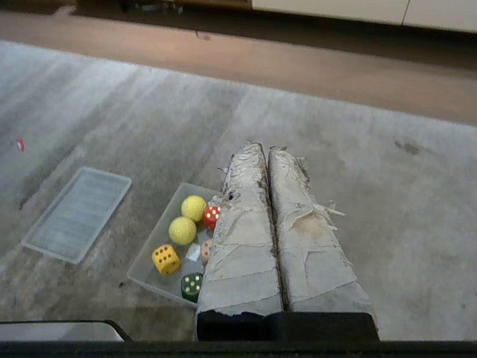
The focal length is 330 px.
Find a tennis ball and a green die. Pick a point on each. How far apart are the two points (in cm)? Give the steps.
Tennis ball: pixel (183, 226), depth ≈ 78.0 cm
Green die: pixel (192, 279), depth ≈ 70.0 cm
Gap in the image plane ≈ 10.7 cm
Depth gap = 78.0 - 70.0 = 8.0 cm
Straight-line distance = sqrt(gap in the image plane^2 + depth gap^2) = sqrt(10.7^2 + 8.0^2) = 13.4 cm
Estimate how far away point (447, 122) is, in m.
1.01
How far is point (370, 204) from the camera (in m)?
0.85
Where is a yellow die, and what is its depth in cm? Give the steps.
Location: (165, 257)
Edge pixels: (158, 247), (173, 272)
Size in pixels = sqrt((173 - 158)^2 + (272 - 247)^2) = 29 px
Real size ≈ 6.6 cm
Distance from the camera = focal length * real size / size in pixels = 330 * 6.6 / 29 = 75.1 cm
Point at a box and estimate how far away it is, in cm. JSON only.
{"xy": [162, 285], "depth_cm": 75.5}
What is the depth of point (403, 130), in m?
1.00
